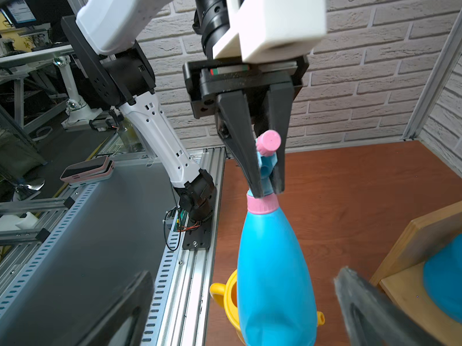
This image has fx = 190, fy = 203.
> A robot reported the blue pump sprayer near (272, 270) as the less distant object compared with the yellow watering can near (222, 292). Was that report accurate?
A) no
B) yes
B)
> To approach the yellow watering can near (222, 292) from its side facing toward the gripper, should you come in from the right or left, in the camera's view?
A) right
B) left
A)
